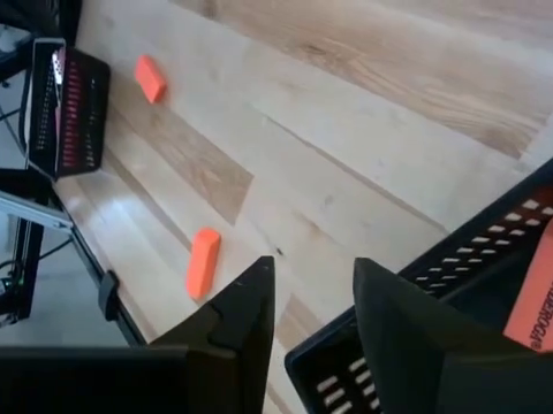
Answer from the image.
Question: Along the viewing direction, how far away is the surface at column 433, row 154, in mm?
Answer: 191

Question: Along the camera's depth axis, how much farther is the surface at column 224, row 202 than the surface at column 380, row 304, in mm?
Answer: 225

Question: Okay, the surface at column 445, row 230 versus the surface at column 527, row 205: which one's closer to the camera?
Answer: surface at column 527, row 205

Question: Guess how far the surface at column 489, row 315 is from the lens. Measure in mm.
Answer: 174

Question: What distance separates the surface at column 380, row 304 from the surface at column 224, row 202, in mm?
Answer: 236

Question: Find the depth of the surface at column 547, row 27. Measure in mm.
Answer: 157

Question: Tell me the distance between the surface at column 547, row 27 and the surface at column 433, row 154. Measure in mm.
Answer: 69

